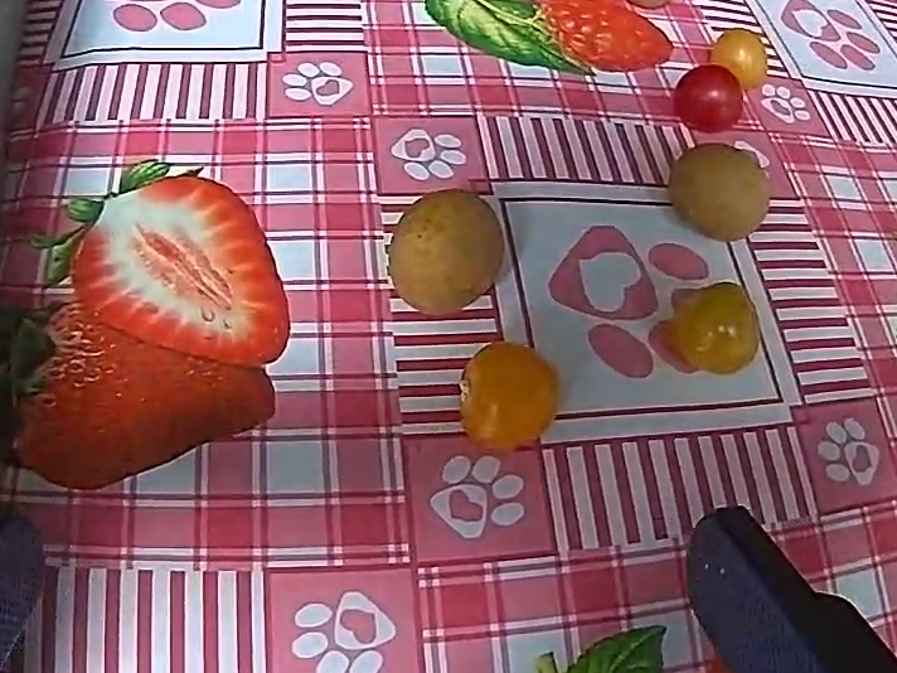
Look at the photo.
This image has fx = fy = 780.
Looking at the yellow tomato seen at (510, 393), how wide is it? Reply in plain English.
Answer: The true width of the yellow tomato seen at (510, 393) is 20 millimeters.
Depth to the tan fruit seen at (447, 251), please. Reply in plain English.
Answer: The camera is separated from the tan fruit seen at (447, 251) by 167 millimeters.
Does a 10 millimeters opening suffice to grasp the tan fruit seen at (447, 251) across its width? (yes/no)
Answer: No.
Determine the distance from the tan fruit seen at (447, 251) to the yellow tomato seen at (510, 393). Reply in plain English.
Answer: The vector from the tan fruit seen at (447, 251) to the yellow tomato seen at (510, 393) has a length of 35 millimeters.
